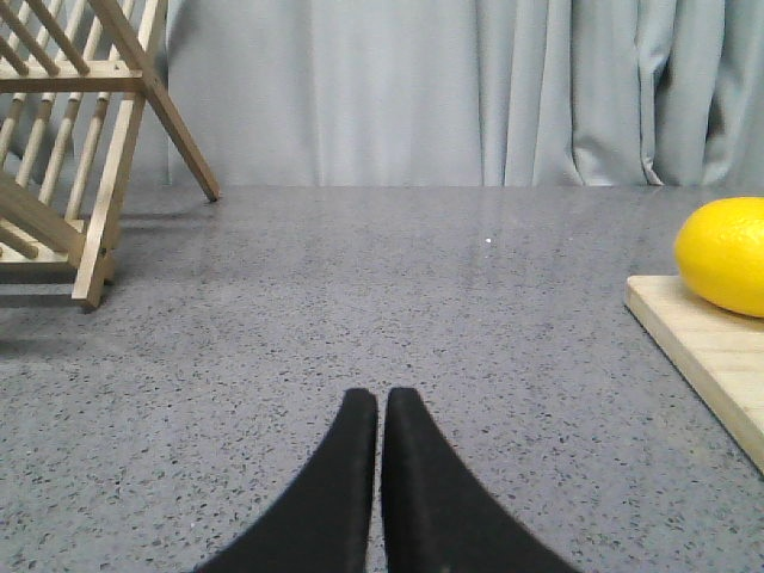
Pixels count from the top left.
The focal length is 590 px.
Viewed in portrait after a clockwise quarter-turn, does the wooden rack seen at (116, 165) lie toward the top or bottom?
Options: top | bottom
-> top
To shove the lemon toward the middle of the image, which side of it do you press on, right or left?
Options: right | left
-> right
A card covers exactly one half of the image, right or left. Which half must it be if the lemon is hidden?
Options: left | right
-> right
